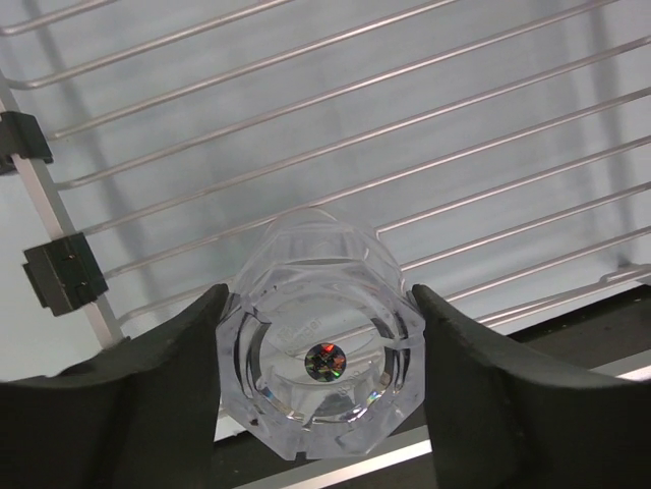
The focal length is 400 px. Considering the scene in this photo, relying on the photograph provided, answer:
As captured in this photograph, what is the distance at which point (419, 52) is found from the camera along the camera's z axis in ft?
0.757

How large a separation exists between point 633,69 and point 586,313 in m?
0.156

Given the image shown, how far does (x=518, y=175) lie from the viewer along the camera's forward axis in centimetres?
25.0

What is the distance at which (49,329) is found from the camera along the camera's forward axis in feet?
0.815

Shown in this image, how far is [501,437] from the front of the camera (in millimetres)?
68

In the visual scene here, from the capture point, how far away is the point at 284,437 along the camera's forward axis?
12.1cm

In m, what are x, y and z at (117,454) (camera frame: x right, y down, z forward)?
(-0.035, 0.034, 0.065)

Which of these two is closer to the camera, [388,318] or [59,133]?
[388,318]

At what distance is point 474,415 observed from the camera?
8.2 cm

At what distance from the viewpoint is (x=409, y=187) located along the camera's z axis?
0.810ft

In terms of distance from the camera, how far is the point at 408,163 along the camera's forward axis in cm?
24.4

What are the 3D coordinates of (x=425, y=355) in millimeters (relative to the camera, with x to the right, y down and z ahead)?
(30, 33, 122)

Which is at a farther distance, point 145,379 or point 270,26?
point 270,26

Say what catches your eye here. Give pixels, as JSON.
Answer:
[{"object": "small clear glass", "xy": [321, 362]}]

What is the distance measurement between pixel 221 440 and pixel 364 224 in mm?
178

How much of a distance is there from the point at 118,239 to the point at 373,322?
18.9cm

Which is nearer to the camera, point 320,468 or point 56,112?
point 320,468

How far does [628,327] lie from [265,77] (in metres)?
0.289
